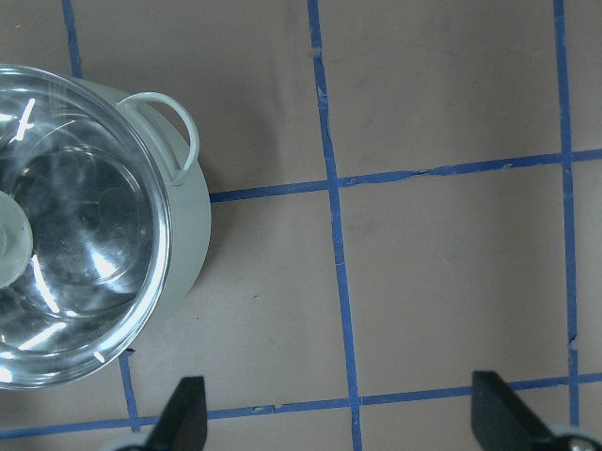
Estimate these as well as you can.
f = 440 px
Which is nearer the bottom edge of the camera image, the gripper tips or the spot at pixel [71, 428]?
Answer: The spot at pixel [71, 428].
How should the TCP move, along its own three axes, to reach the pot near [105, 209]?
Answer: Left by 20.1 centimetres, up by 4.5 centimetres, forward by 26.4 centimetres.
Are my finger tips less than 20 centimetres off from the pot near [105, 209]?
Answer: No.
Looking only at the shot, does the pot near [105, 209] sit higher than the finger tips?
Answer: Yes.
